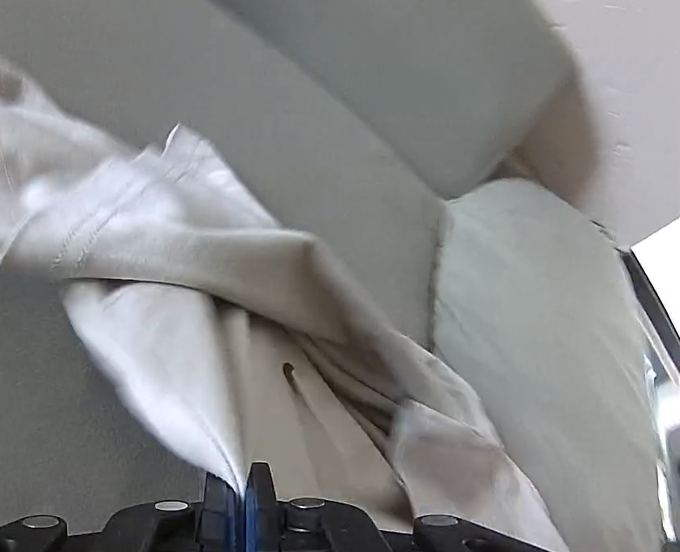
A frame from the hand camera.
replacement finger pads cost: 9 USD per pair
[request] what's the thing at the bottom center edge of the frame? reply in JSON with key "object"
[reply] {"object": "black robot gripper"}
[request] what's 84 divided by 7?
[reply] It's 12
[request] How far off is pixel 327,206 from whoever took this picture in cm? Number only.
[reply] 45.1
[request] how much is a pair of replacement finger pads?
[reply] A pair costs 9 USD.
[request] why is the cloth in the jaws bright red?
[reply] It isn't red, the cloth is off-white to beige.
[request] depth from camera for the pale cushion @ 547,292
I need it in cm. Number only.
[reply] 57.3
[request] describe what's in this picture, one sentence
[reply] A black gripper is holding a crumpled off-white piece of fabric over a grey-green sofa.
